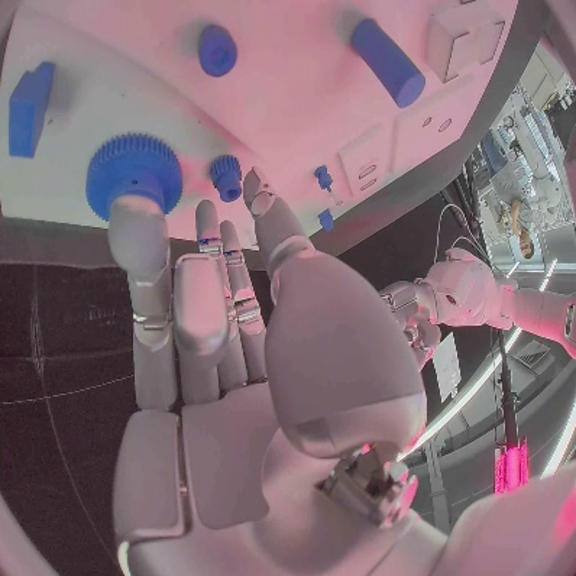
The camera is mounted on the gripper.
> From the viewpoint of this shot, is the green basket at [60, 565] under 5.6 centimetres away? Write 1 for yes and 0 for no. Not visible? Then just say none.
none
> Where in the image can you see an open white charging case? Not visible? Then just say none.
none
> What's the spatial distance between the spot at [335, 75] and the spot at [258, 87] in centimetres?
4.4 centimetres
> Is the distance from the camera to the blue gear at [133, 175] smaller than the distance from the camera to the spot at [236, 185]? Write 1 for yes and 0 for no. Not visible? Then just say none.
1
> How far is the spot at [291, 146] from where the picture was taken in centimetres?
13.2 centimetres
